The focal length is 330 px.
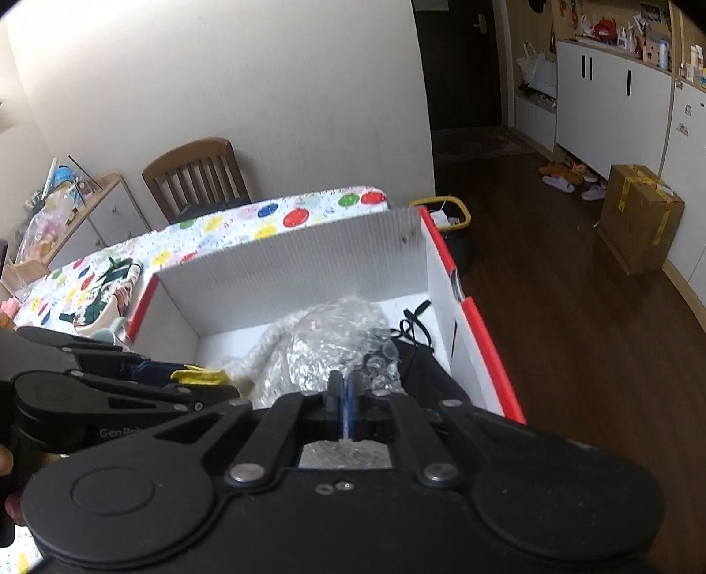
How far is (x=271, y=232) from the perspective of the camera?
491 mm

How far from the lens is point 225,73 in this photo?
0.89 meters

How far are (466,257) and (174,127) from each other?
1.28 metres

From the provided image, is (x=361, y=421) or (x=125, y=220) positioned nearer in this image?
(x=361, y=421)

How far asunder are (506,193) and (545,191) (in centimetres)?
27.6

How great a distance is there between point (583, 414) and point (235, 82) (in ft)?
5.34

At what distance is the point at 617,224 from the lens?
45.23 inches

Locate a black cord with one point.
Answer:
(417,325)

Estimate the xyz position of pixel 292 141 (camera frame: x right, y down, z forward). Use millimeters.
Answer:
(-201, -593, 1111)

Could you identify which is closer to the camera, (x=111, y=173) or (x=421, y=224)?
(x=421, y=224)

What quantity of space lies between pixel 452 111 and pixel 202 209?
2272 millimetres

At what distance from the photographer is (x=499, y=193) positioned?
1.74 meters

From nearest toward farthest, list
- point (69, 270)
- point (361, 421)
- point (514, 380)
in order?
point (361, 421)
point (69, 270)
point (514, 380)

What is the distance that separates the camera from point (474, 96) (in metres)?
2.26

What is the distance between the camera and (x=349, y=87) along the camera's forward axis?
97.8 centimetres

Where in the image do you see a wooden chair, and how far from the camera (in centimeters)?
[199, 177], 114.9 centimeters

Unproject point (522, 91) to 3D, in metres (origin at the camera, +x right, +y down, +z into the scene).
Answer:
(1.448, -1.731, 2.007)

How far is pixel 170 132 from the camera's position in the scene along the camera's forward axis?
39.84 inches

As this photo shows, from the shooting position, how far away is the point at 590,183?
5.414ft
